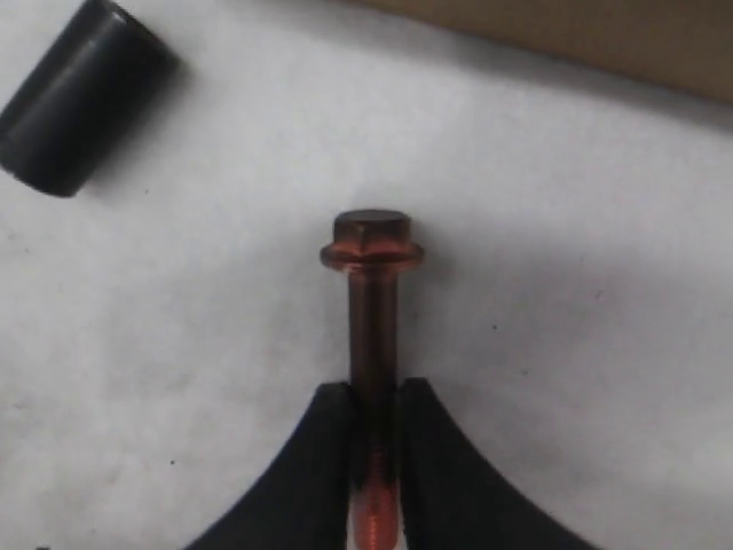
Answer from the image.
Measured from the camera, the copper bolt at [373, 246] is 4 in away.
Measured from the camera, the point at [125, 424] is 5 in away.
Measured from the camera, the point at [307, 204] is 4 in away.
